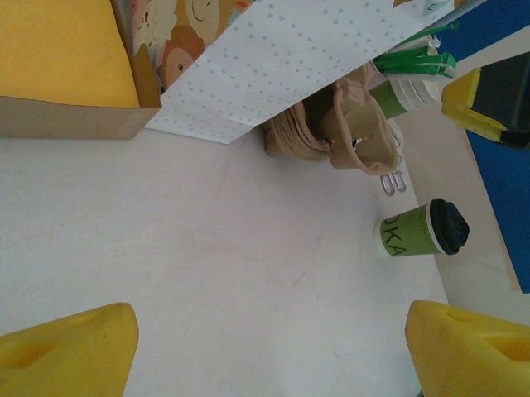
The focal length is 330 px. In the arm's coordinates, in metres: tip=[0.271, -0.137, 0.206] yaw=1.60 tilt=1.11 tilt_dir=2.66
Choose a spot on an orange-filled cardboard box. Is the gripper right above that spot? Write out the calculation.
Orange-filled cardboard box: at (26, 117)
Going straight down, the gripper lands at: (74, 339)
Offset right in the picture ≈ -0.068 m
Offset up in the picture ≈ 0.128 m
Picture right, in the arm's axes = (cos(yaw), sin(yaw)) = (cos(1.60), sin(1.60)) = (-0.029, 1.000)
Picture up, in the arm's axes = (-sin(yaw), cos(yaw)) = (-1.000, -0.029)
Move = offset right * picture right + offset up * picture up = -0.068 * (-0.029, 1.000) + 0.128 * (-1.000, -0.029) = (-0.126, -0.072) m
Target = tip + move = (0.271, -0.137) + (-0.126, -0.072) = (0.145, -0.209) m
Distance to move = sqrt((-0.126)^2 + (-0.072)^2) = 0.145 m
Lined up (within 0.02 m)? 0.145 >= 0.02, so no
